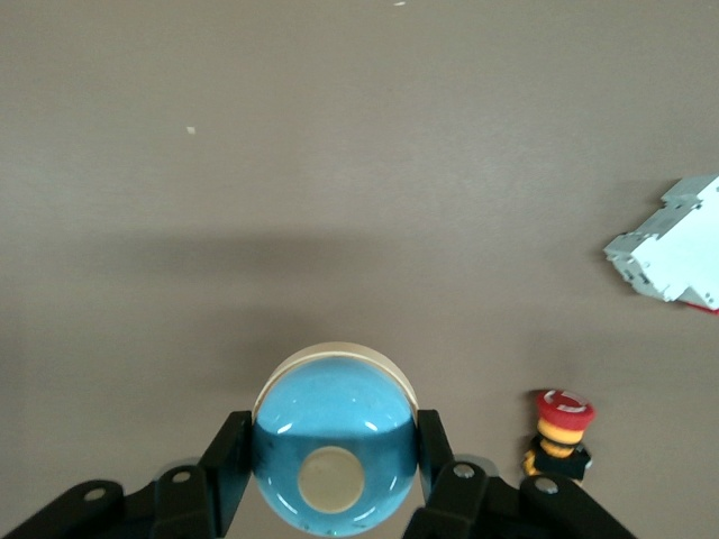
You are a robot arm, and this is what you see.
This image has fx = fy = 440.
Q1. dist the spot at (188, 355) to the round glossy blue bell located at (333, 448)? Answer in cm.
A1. 22.6 centimeters.

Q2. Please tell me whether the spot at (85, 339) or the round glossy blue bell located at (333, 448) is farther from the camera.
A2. The spot at (85, 339).

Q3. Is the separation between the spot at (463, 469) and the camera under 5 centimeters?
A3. No.

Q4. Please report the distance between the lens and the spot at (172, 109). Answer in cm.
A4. 30.2 centimeters.

